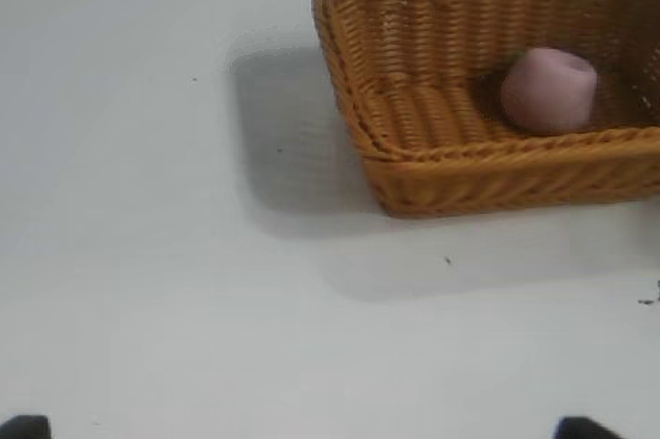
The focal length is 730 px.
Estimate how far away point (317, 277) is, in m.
0.41
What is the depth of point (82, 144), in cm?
47.0
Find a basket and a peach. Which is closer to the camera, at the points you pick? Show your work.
Basket: at (483, 175), depth: about 38.4 cm
Peach: at (549, 90), depth: about 45.4 cm
Compare the depths: 38.4 < 45.4
Closer: basket
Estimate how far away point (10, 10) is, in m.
0.55
